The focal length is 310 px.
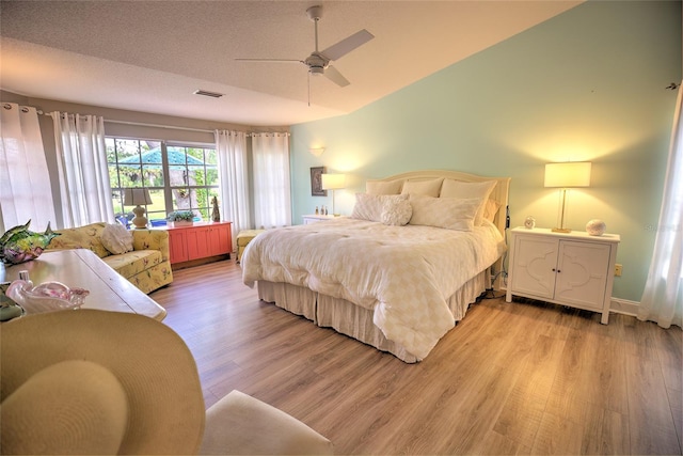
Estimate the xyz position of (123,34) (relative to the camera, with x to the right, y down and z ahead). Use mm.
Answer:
(-1533, -1357, 2174)

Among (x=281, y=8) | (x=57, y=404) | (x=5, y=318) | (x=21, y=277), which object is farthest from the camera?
(x=281, y=8)

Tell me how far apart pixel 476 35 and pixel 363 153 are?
2.13 meters

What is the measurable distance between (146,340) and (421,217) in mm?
3105

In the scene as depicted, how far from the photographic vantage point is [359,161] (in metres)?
4.88

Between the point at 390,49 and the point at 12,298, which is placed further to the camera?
the point at 390,49

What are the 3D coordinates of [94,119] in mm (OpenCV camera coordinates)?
(-3188, -1405, 3992)

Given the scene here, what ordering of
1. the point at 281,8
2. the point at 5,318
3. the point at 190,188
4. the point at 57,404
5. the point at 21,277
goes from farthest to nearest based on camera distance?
the point at 190,188 > the point at 281,8 > the point at 21,277 > the point at 5,318 > the point at 57,404

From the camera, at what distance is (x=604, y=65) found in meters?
2.81

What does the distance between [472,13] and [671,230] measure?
2.43 metres

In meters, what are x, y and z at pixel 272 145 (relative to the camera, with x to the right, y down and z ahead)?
(-1.26, -1.51, 5.68)

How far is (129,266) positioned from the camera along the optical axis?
3.24 metres

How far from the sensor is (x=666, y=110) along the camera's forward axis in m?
2.58

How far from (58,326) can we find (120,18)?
7.69 feet

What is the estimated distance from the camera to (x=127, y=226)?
4477mm

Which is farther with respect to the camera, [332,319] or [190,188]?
[190,188]

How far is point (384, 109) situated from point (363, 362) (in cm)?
349

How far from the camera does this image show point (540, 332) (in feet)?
8.38

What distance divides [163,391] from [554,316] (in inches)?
129

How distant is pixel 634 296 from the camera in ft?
9.36

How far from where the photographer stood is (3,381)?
0.43m

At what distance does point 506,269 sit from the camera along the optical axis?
139 inches

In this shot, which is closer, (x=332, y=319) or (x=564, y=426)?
(x=564, y=426)
